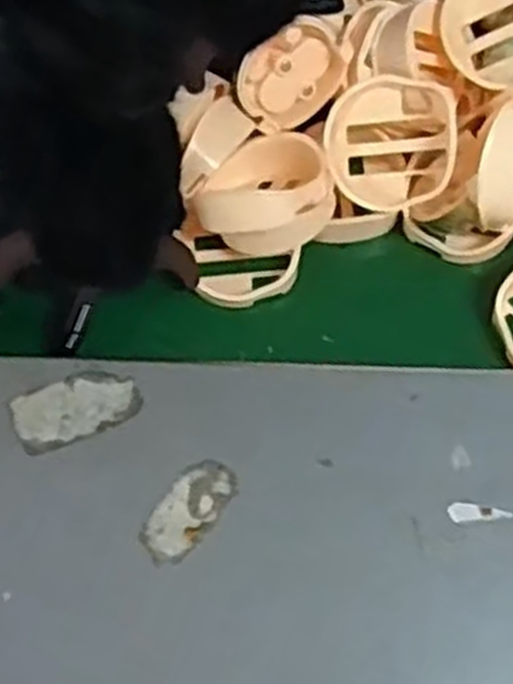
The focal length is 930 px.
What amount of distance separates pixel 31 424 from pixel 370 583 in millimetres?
144

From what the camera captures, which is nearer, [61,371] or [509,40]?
[61,371]

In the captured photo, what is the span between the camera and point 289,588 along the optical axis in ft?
1.116

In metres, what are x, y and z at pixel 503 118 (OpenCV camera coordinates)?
(0.099, -0.089, 0.370)

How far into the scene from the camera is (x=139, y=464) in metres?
0.360

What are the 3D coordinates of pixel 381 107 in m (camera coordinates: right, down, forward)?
(0.055, -0.103, 0.411)

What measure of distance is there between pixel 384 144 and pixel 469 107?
4.6 cm

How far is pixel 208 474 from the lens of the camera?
35.6 cm

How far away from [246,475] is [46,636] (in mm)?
92

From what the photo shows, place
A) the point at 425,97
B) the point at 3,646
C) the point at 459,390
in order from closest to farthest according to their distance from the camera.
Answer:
the point at 3,646 → the point at 459,390 → the point at 425,97

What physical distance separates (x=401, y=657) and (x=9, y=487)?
0.525 feet

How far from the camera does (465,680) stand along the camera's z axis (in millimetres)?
322

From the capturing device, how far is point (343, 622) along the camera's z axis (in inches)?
13.13

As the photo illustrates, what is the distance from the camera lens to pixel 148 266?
39.4 centimetres

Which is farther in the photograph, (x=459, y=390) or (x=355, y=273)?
(x=355, y=273)

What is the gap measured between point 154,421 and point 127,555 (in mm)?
53

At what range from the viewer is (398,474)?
0.355m

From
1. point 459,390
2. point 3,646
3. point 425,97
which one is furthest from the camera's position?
point 425,97

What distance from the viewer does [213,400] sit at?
37.0 centimetres

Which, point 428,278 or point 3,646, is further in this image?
point 428,278

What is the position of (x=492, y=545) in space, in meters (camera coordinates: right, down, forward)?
(0.088, 0.076, 0.341)

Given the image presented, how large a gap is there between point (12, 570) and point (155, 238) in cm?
14.3

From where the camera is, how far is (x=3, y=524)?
0.353 metres
